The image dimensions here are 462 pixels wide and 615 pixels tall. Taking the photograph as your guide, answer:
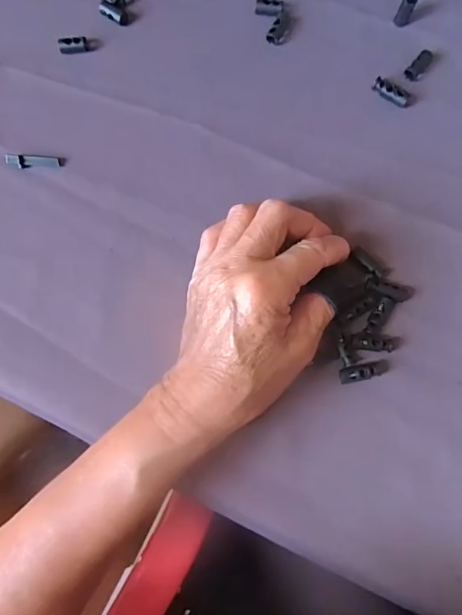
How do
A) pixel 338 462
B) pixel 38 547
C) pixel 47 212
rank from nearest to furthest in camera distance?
pixel 38 547 < pixel 338 462 < pixel 47 212

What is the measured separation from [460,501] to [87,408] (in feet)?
0.766

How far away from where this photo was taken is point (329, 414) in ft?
0.888

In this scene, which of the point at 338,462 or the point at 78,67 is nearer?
the point at 338,462

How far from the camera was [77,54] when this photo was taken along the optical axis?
303 millimetres

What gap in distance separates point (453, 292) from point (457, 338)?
29 mm

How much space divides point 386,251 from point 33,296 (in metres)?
0.231

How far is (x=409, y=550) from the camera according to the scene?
0.262 metres

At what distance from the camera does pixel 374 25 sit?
293mm

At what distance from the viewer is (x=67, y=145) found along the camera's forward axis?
29.9cm

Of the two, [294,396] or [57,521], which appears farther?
[294,396]

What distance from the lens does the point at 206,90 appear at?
0.968 feet

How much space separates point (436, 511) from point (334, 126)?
0.245 metres

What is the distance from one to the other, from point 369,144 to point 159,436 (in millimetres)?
220

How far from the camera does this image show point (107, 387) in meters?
0.280

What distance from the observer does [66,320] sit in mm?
288

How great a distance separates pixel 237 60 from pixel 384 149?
114 mm

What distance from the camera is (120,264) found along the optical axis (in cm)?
29.1

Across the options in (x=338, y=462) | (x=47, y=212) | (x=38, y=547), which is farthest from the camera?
(x=47, y=212)

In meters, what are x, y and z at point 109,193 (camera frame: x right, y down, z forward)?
(-0.081, -0.076, 0.296)

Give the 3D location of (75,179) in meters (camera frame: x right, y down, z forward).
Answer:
(-0.105, -0.086, 0.298)

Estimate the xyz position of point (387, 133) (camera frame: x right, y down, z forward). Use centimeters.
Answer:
(10.0, -11.2, 28.3)

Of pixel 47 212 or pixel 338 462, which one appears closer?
pixel 338 462
